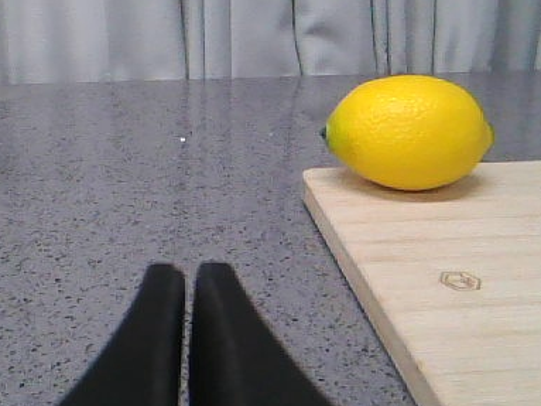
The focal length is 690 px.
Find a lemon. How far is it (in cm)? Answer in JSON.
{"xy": [410, 130], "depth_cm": 36.5}
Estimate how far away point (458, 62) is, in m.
0.755
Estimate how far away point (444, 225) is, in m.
0.353
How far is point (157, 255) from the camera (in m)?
0.366
